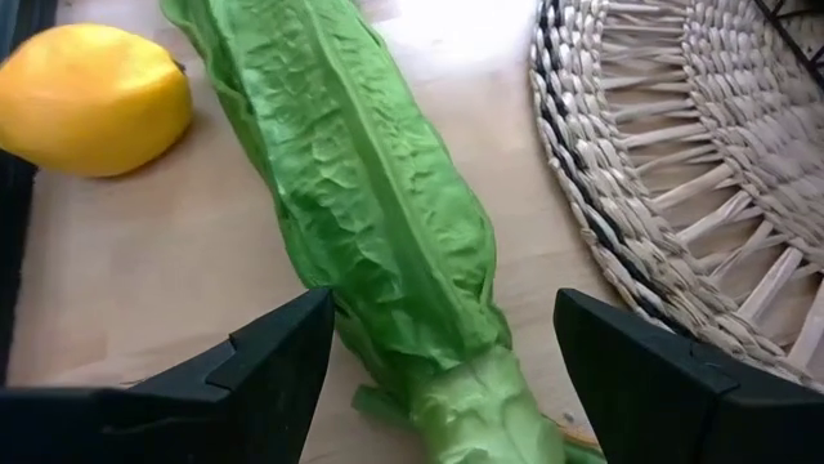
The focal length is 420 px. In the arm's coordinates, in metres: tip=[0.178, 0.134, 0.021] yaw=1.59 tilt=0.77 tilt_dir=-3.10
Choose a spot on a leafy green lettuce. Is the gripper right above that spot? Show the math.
Leafy green lettuce: at (374, 245)
Spot straight below the gripper: (453, 308)
Error right in the image: about -0.021 m
Error up in the image: about 0.015 m
Image right, in the arm's axes = (cos(yaw), sin(yaw)) = (cos(1.59), sin(1.59)) = (-0.019, 1.000)
Image up, in the arm's axes = (-sin(yaw), cos(yaw)) = (-1.000, -0.019)
Move = error right * image right + error up * image up = -0.021 * (-0.019, 1.000) + 0.015 * (-1.000, -0.019) = (-0.015, -0.021) m
Target = tip + move = (0.178, 0.134) + (-0.015, -0.021) = (0.163, 0.113) m
Distance to move = sqrt((-0.015)^2 + (-0.021)^2) = 0.026 m
Lined up (within 0.02 m)? 0.026 >= 0.02, so no
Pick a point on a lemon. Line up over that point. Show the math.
Lemon: at (89, 96)
Spot straight below the gripper: (453, 308)
Error right in the image: about -0.126 m
Error up in the image: about 0.078 m
Image right, in the arm's axes = (cos(yaw), sin(yaw)) = (cos(1.59), sin(1.59)) = (-0.019, 1.000)
Image up, in the arm's axes = (-sin(yaw), cos(yaw)) = (-1.000, -0.019)
Move = error right * image right + error up * image up = -0.126 * (-0.019, 1.000) + 0.078 * (-1.000, -0.019) = (-0.076, -0.127) m
Target = tip + move = (0.178, 0.134) + (-0.076, -0.127) = (0.102, 0.007) m
Distance to move = sqrt((-0.076)^2 + (-0.127)^2) = 0.148 m
Lined up before moving (within 0.02 m)? 0.148 >= 0.02, so no
